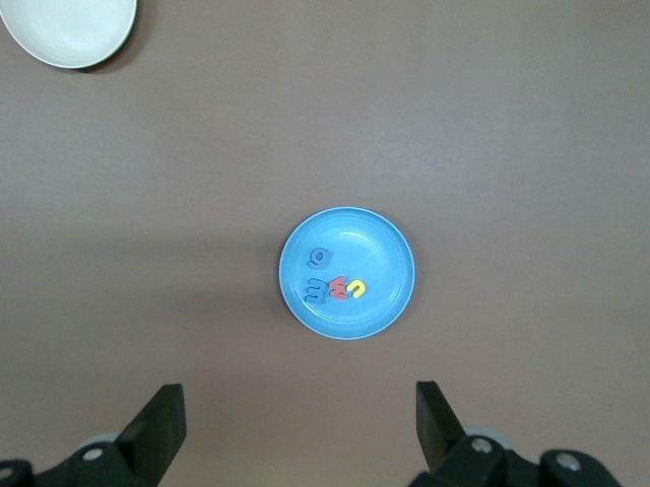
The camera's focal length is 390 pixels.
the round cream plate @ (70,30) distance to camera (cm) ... 56.0
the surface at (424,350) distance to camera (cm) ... 60.3
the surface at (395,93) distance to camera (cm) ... 55.7
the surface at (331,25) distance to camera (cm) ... 54.9
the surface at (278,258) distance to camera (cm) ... 59.5
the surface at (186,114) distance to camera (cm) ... 57.4
